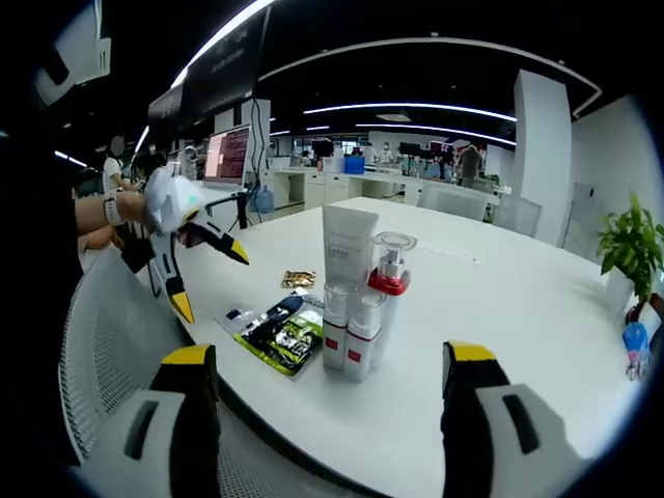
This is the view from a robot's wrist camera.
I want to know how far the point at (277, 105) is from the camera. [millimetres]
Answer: Somewhere near 4691 mm.
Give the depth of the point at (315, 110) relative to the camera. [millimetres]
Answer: I'd say 4768 mm.
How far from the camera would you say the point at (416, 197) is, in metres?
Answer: The camera is 2.311 m from the point at (416, 197).
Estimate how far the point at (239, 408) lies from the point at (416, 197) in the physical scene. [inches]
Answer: My estimate is 99.0 in.
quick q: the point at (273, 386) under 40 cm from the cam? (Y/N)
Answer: Y
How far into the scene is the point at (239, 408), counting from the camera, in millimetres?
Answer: I'd estimate 186 mm.
